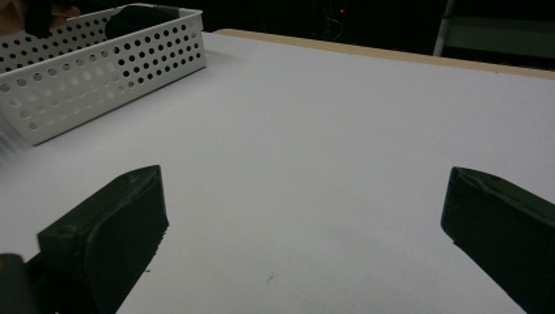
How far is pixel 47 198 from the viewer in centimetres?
25.8

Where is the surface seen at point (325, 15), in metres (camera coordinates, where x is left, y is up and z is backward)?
(-0.296, 0.869, -1.738)

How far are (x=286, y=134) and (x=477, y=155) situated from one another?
18.1cm

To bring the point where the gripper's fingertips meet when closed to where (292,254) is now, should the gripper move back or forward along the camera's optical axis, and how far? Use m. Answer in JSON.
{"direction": "forward", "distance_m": 0.082}

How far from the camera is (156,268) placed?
19.3cm

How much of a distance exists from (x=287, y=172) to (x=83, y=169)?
21.0 cm

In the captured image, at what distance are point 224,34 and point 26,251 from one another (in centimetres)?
54.5

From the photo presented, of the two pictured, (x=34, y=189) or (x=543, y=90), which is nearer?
(x=34, y=189)

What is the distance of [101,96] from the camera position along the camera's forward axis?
0.36 meters

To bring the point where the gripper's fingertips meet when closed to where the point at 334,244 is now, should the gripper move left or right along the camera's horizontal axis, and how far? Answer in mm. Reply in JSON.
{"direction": "right", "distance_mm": 31}

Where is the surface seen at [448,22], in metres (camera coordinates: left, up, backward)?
(-0.781, 0.611, -1.288)

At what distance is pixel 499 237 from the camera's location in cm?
6.8

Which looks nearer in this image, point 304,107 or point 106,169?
point 106,169

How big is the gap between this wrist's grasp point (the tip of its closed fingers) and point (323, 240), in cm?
10.6

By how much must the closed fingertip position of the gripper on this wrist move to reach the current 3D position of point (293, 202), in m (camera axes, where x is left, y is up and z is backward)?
(-0.005, -0.030, -0.119)

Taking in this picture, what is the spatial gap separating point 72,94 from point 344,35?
5.624 ft

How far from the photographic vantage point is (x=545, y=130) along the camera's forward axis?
27.5cm

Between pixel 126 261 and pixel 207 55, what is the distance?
0.52 meters

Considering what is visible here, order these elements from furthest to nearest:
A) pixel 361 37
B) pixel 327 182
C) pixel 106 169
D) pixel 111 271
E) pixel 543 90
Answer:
pixel 361 37 > pixel 543 90 > pixel 106 169 > pixel 327 182 > pixel 111 271

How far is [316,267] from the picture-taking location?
185 mm

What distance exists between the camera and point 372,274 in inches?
7.04

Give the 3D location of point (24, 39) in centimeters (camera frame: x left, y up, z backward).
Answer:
(38.4, 17.8, -43.1)

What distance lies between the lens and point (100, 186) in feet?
0.87

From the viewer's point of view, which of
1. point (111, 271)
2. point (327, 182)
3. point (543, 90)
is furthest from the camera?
point (543, 90)

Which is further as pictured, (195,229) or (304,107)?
(304,107)

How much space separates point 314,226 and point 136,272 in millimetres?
155

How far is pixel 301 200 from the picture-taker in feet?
0.76
